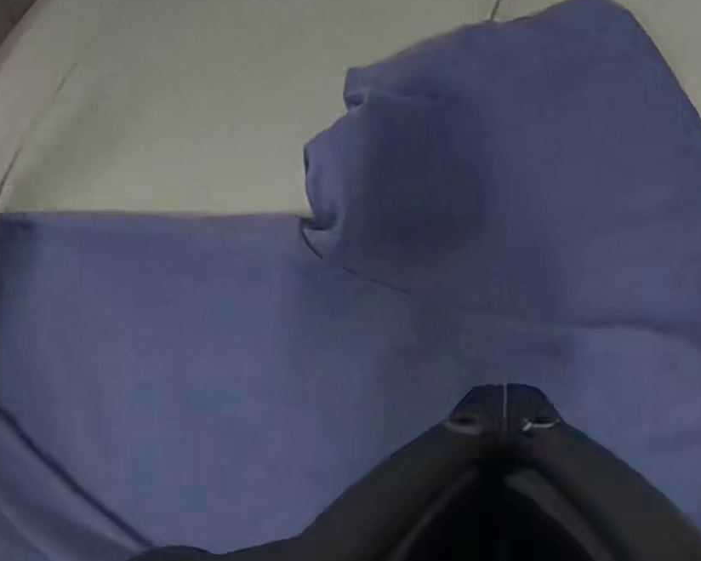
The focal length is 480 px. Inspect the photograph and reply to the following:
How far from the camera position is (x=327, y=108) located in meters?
0.271

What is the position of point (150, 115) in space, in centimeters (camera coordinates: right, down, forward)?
(-16.5, -11.9, 35.5)

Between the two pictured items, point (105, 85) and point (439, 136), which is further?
point (105, 85)

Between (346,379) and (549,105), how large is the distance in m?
0.158

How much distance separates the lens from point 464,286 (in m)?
0.200

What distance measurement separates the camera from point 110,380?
0.265 metres

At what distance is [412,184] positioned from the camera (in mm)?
218

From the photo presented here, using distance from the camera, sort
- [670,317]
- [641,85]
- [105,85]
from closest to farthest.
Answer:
[670,317] → [641,85] → [105,85]

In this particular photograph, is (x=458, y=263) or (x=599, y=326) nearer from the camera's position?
(x=599, y=326)

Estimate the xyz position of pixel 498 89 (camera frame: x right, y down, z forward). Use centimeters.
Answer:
(7.1, -9.4, 21.6)

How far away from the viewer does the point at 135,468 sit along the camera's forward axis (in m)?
0.239

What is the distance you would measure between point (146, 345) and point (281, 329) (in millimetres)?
89

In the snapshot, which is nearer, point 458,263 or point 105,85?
point 458,263

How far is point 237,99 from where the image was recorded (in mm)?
312

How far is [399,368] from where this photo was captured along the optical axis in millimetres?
202

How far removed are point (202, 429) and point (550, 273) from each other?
0.585 feet

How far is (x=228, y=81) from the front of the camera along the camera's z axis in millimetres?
326

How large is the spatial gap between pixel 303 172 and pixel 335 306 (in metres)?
0.080

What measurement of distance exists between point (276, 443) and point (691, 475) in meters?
0.171

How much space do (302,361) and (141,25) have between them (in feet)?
1.378

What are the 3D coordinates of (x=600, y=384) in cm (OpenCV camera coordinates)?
(9.3, 4.4, 16.9)

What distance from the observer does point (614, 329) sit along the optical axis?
171mm

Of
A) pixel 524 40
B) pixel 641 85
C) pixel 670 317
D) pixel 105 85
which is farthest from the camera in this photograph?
pixel 105 85
